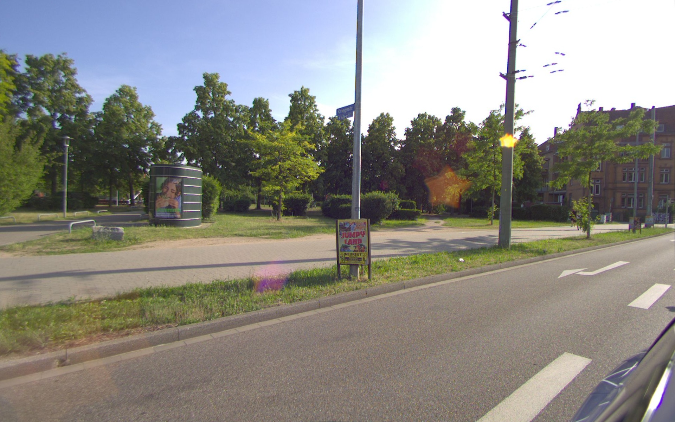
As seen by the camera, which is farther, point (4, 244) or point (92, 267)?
point (4, 244)

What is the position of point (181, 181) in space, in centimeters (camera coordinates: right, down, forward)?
(-670, -109, 1546)

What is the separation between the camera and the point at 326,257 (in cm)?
907

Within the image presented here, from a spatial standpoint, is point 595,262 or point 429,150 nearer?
point 595,262

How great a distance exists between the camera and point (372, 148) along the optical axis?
42937mm

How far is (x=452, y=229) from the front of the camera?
1983 cm

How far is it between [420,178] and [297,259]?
36.7 meters

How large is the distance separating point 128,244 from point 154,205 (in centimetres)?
590

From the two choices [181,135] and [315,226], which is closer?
[315,226]

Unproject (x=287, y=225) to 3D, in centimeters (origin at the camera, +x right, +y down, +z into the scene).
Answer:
(-233, 94, 1798)

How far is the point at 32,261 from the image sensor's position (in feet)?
23.1

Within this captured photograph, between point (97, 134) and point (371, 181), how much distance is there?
31.5 meters

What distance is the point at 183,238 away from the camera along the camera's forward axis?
11710 mm

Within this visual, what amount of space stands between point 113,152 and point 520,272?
34546mm

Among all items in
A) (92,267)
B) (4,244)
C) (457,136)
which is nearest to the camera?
(92,267)

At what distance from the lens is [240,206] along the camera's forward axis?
3242cm

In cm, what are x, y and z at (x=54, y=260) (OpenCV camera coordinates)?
(-581, 107, 728)

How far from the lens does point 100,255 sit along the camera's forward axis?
25.9ft

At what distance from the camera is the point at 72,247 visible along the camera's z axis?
9.08 metres

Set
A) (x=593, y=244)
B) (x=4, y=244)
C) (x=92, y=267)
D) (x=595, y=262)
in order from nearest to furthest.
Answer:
(x=92, y=267), (x=4, y=244), (x=595, y=262), (x=593, y=244)

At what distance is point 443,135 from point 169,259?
4167 centimetres

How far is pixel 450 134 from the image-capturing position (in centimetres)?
4238

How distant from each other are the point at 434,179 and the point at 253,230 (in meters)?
30.2
